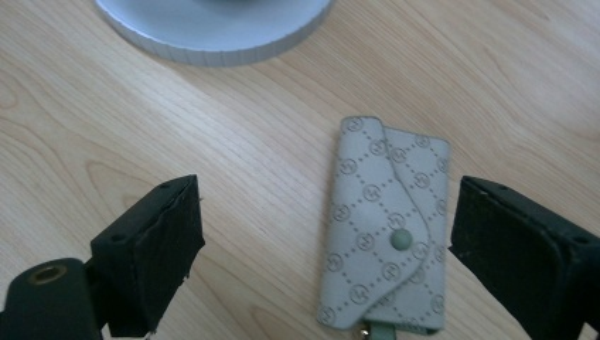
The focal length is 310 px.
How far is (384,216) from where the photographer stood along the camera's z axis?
15.1 cm

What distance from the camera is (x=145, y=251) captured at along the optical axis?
6.4cm

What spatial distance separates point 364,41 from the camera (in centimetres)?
20.3

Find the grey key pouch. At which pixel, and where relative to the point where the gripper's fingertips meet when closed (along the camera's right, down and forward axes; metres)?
(388, 230), offset (0.034, 0.023, 0.037)

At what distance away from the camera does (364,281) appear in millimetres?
143

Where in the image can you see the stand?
(212,27)

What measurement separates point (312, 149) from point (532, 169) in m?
0.142

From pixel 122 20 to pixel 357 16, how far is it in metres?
0.144

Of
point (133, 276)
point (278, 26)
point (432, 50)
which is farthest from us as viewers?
point (432, 50)

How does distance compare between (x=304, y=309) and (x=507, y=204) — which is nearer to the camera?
(x=507, y=204)

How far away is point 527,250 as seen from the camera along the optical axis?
68mm

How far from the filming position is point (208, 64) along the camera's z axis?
0.184m

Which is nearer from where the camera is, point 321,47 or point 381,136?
point 381,136

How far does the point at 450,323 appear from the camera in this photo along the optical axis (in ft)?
0.547

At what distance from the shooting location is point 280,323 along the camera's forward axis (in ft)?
0.513

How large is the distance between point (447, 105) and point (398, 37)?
5.7 cm

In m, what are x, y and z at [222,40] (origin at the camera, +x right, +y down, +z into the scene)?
(-0.044, -0.074, 0.175)

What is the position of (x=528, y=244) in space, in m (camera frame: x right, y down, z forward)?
(0.050, 0.016, 0.067)

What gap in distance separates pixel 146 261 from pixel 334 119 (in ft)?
0.467
